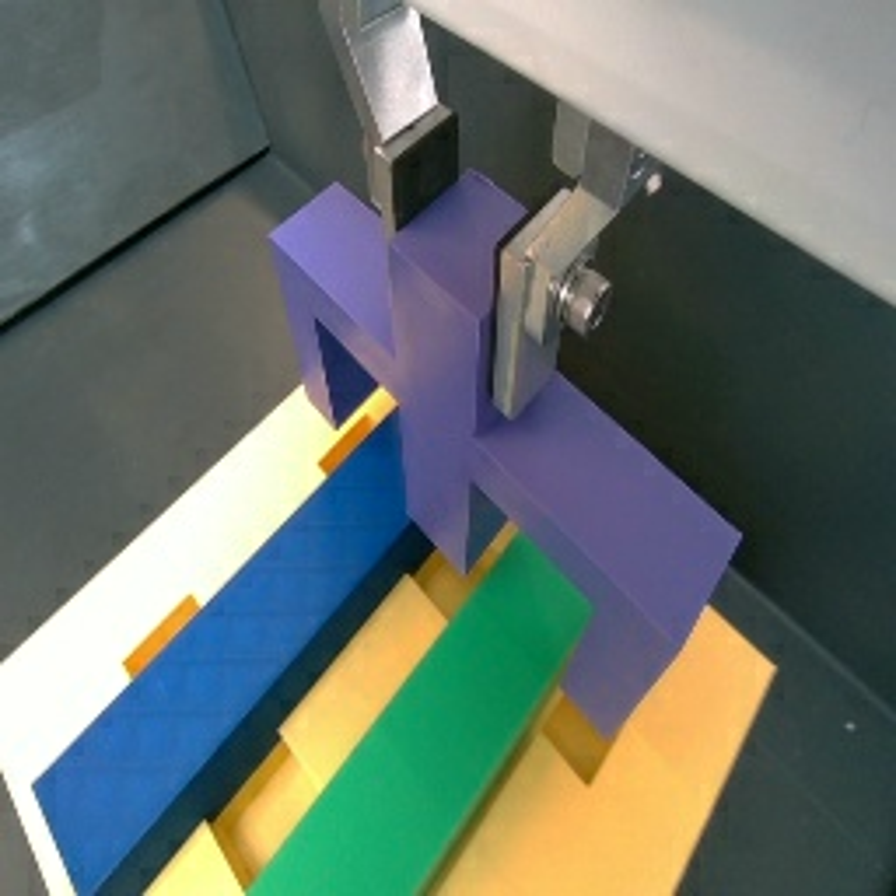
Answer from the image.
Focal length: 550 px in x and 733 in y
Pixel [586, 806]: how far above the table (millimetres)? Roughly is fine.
53 mm
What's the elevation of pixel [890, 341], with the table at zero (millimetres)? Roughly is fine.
116 mm
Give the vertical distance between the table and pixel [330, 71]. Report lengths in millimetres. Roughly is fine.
86 mm
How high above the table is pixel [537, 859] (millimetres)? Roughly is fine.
53 mm
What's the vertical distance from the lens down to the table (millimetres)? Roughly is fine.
270 mm
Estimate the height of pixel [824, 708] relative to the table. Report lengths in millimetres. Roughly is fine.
0 mm
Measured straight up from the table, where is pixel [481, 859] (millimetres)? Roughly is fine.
53 mm
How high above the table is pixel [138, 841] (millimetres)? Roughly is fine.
80 mm
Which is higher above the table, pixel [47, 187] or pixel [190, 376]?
Pixel [47, 187]
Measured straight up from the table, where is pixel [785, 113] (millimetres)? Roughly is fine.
237 mm
